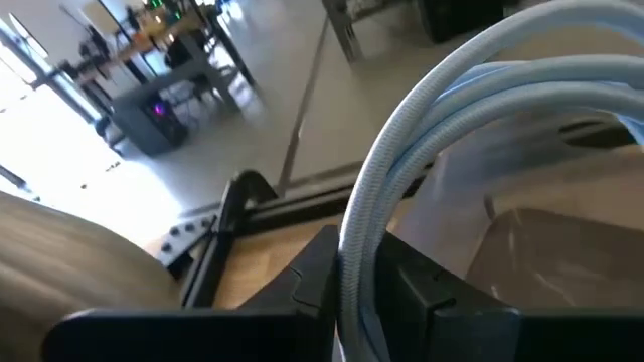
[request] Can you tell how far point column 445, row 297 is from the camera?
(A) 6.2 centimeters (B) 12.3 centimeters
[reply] (A)
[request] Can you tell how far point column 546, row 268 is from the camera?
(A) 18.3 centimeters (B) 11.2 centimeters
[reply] (A)
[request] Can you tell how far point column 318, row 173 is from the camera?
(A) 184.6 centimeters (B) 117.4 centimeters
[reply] (A)
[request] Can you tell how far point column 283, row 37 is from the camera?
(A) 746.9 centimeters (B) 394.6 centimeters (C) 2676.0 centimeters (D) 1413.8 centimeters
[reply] (B)
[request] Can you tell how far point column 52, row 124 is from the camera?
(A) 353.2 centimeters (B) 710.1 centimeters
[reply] (A)
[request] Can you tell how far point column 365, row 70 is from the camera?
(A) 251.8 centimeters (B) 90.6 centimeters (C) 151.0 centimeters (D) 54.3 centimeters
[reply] (A)
